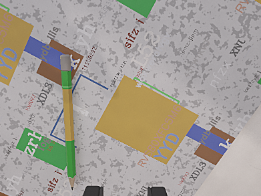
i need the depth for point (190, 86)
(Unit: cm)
23.2 cm
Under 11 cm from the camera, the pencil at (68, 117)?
no
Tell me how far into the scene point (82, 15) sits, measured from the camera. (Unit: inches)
8.4 in
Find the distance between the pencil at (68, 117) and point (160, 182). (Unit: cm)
12.2 cm
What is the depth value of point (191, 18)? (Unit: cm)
21.4 cm
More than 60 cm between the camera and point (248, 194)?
no
